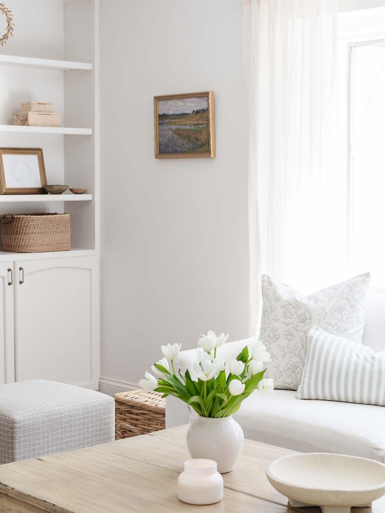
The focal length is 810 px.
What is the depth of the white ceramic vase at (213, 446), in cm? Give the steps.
Endpoints: (186, 444), (243, 444)
True size ≈ 16.5 cm
Size in pixels = 243 − 186 = 57 px
Depth = focal length × true size / size in pixels = 810 × 16.5 / 57 = 234.5 cm
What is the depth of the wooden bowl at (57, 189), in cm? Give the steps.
Endpoints: (43, 188), (68, 189)
True size ≈ 15.1 cm
Size in pixels = √((68 − 43)² + (189 − 188)²) = 25 px
Depth = focal length × true size / size in pixels = 810 × 15.1 / 25 = 489.2 cm
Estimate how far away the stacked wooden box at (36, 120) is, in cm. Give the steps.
Endpoints: (12, 118), (61, 120)
True size ≈ 29.1 cm
Size in pixels = √((61 − 12)² + (120 − 118)²) = 49 px
Depth = focal length × true size / size in pixels = 810 × 29.1 / 49 = 481.0 cm
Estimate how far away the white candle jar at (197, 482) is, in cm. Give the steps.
Endpoints: (177, 483), (223, 483)
True size ≈ 12.1 cm
Size in pixels = 223 − 177 = 46 px
Depth = focal length × true size / size in pixels = 810 × 12.1 / 46 = 213.1 cm
